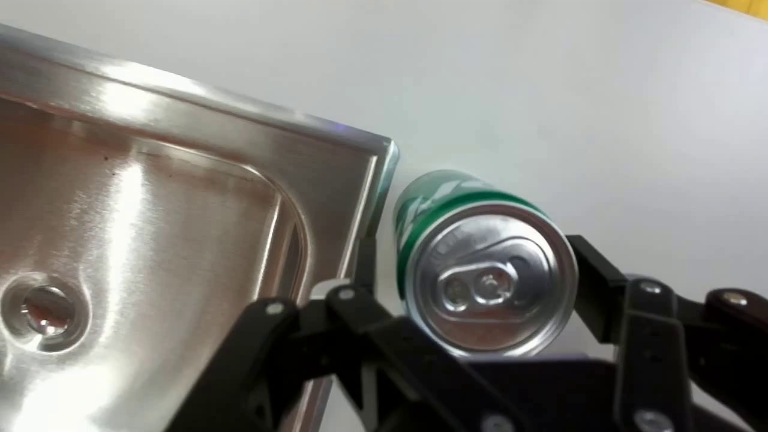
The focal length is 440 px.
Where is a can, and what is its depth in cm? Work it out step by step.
Location: (486, 260)
Edge pixels: (397, 266), (575, 259)
Size in pixels = √((575 - 397)² + (266 - 259)²) = 178 px
Real size ≈ 5.8 cm
Distance = focal length × real size / size in pixels = 440 × 5.8 / 178 = 14.3 cm
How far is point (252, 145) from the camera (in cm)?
22.9
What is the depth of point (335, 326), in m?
0.113
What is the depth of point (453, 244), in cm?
14.2
